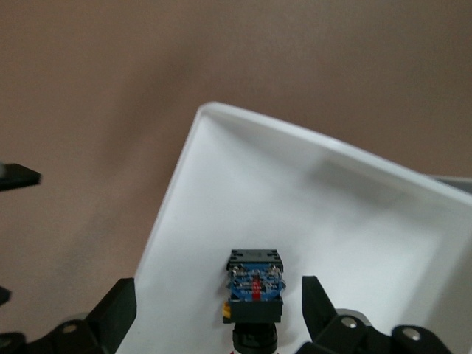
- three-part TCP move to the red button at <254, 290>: 22 mm right / 14 mm down / 16 mm forward
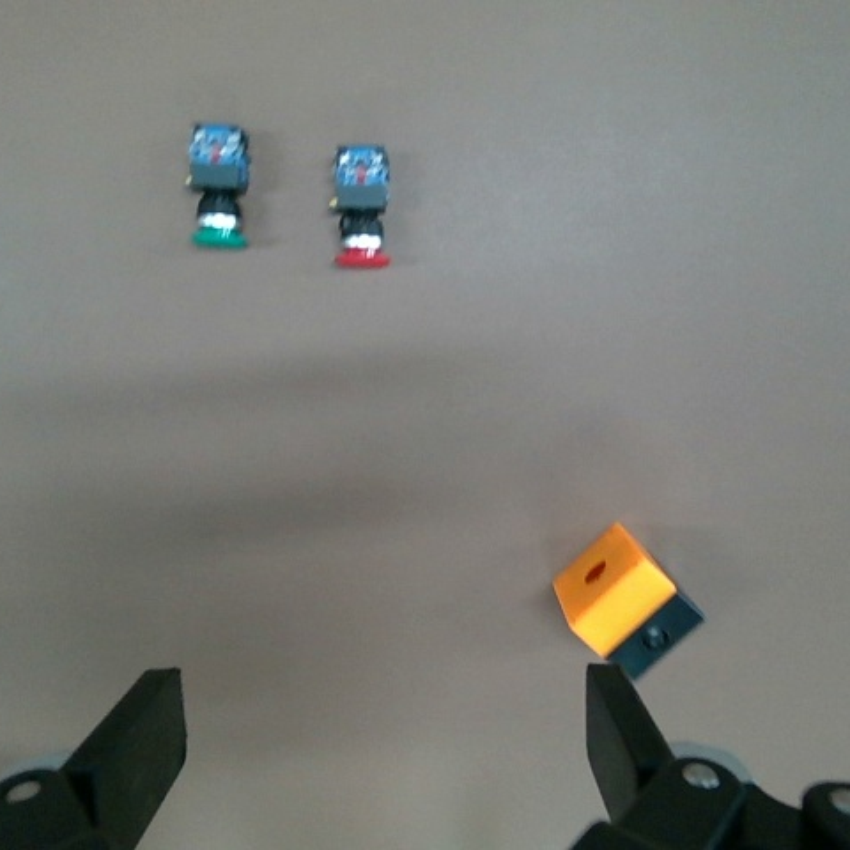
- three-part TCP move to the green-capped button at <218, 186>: 130 mm left / 187 mm up / 323 mm forward
